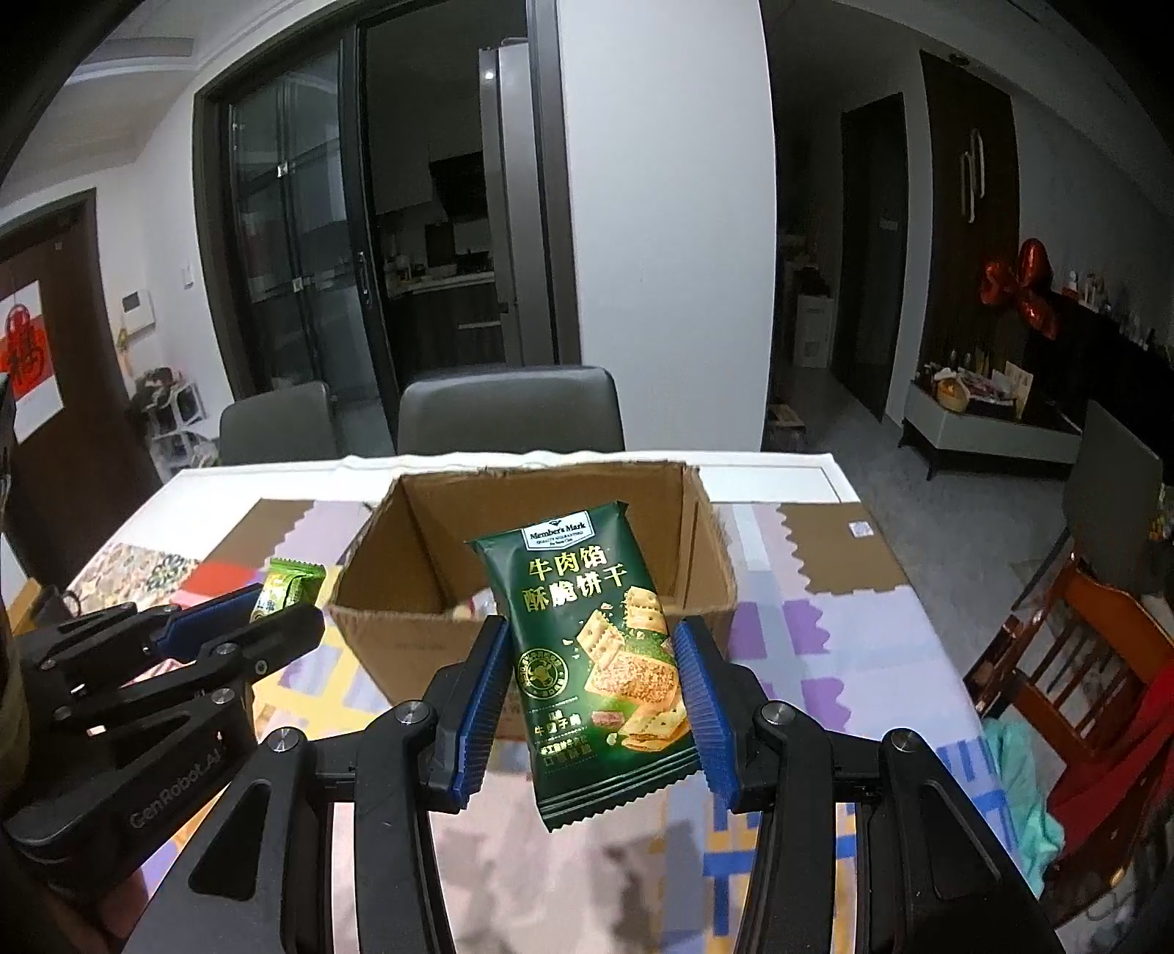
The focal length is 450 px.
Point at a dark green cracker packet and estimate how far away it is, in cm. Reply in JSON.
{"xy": [609, 737], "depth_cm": 10.2}
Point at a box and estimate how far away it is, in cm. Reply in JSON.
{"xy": [409, 568], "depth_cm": 34.9}
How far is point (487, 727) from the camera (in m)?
0.085
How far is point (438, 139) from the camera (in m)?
2.445
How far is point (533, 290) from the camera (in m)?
1.413
